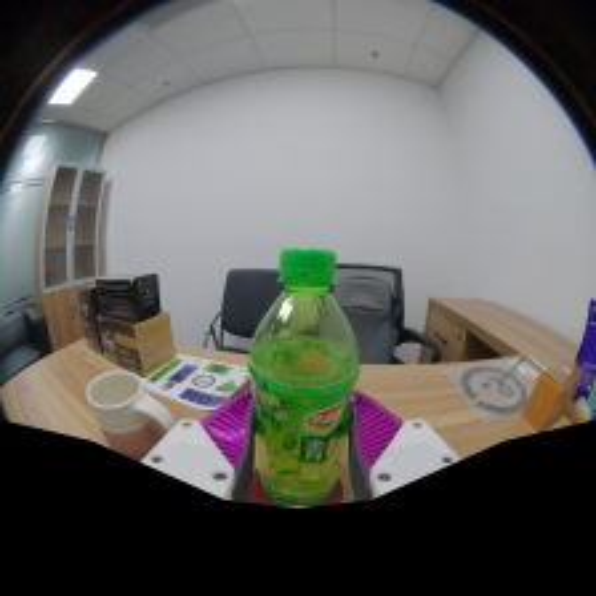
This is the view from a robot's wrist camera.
distant one of the surface at column 134, row 227, the table near column 453, row 400 ... The surface at column 134, row 227
the surface at column 344, row 139 observed depth ... 4 feet
green bottle (x, y) ... column 301, row 381
